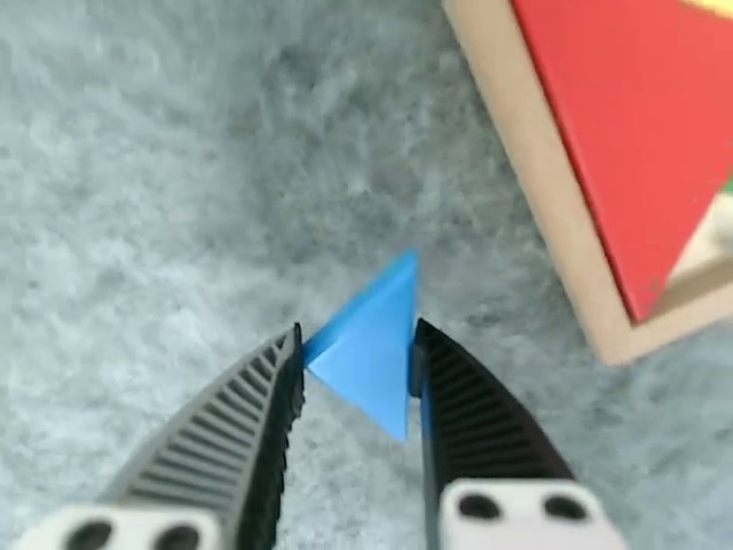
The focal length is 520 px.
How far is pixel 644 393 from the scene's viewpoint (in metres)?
0.157

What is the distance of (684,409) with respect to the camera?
0.159 metres

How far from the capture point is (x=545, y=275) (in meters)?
0.143

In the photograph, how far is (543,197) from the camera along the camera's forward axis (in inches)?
4.87

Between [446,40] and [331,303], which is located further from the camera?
[331,303]

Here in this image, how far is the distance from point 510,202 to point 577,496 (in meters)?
0.078

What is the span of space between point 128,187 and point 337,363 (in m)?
0.069

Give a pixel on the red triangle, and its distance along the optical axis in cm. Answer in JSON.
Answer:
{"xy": [641, 138], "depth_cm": 11.4}

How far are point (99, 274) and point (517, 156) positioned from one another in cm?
11.3

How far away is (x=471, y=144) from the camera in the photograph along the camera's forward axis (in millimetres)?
128

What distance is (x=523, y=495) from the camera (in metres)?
0.074

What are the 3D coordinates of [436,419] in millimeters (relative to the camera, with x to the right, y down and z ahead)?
(15, 27, 95)

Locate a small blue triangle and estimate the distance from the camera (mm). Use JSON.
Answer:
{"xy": [369, 345], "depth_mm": 118}

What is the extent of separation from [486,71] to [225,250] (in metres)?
0.078

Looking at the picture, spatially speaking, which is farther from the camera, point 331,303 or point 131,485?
point 331,303

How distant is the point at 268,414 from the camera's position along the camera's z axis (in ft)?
0.315

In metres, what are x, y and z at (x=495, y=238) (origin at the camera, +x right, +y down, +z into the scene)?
(0.037, -0.008, 0.138)

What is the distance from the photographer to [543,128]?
0.379 feet
